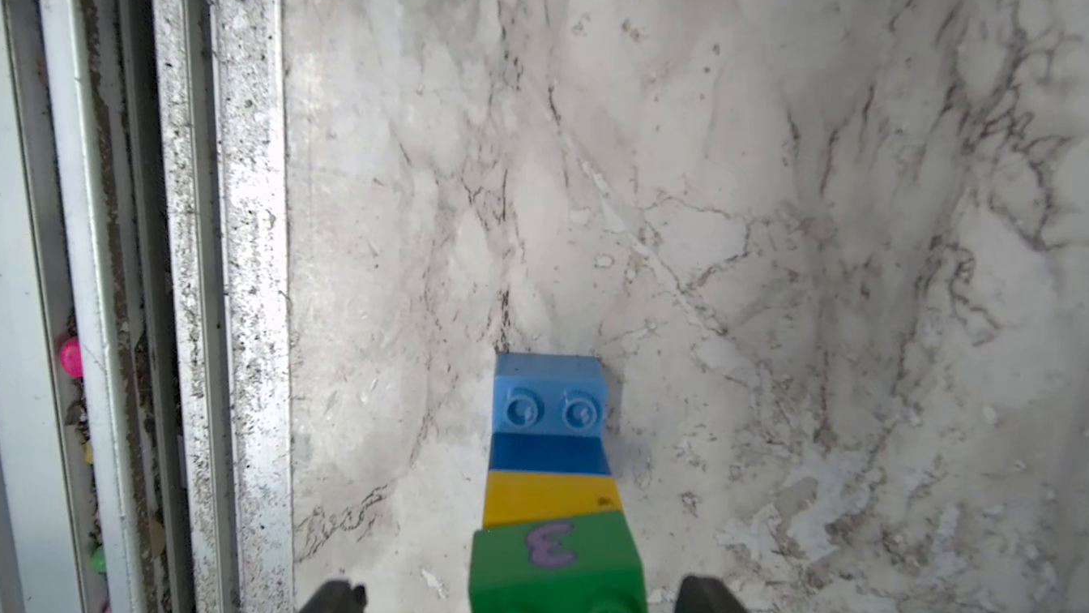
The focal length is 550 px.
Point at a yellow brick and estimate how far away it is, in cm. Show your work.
Position in the image: (526, 497)
Endpoints: (485, 500), (614, 483)
Size in the image = √((614 − 485)² + (500 − 483)²) = 130 px
Physical size ≈ 3.1 cm
Distance from the camera = focal length × physical size / size in the image = 550 × 3.1 / 130 = 13.1 cm
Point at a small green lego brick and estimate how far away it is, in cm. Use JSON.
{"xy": [558, 595], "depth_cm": 9.5}
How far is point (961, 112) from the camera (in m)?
0.153
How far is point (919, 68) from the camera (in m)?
0.150
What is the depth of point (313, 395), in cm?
17.4
